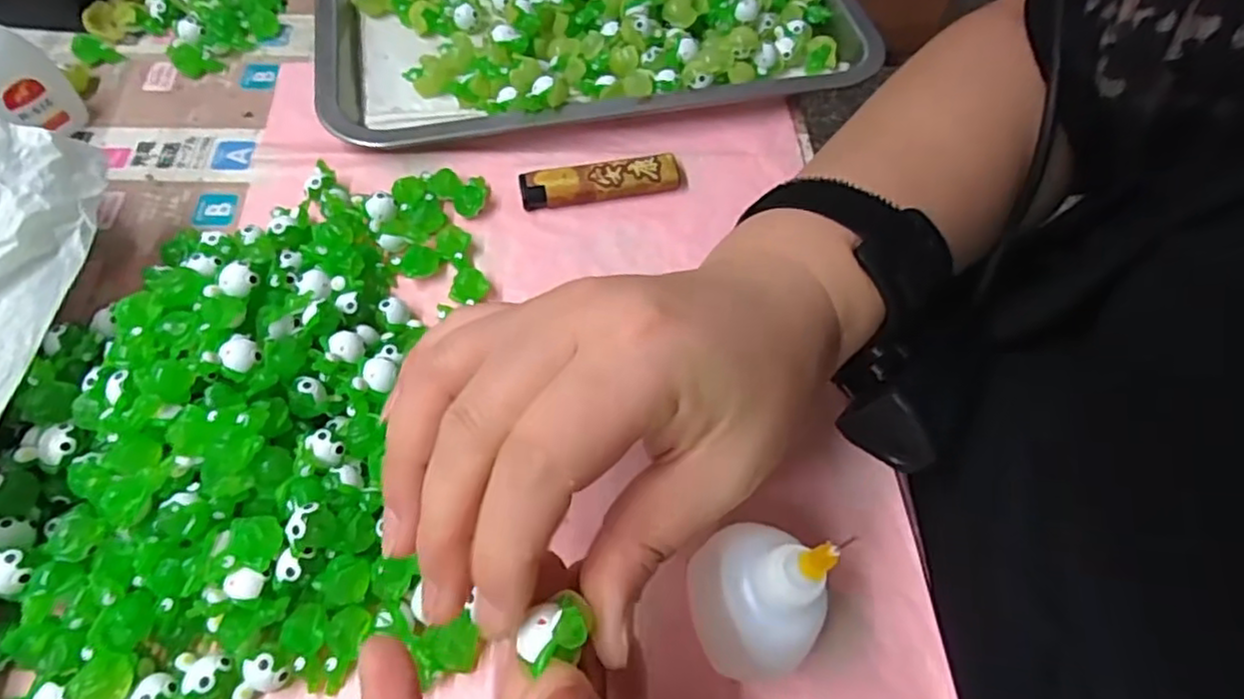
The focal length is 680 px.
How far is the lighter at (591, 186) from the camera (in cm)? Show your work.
Endpoints: (519, 192), (683, 170)
Physical size ~ 8.4 cm
Size in pixels = sqrt((683 - 519)**2 + (192 - 170)**2) = 165 px
Depth = focal length * physical size / size in pixels = 680 * 8.4 / 165 = 34.6 cm
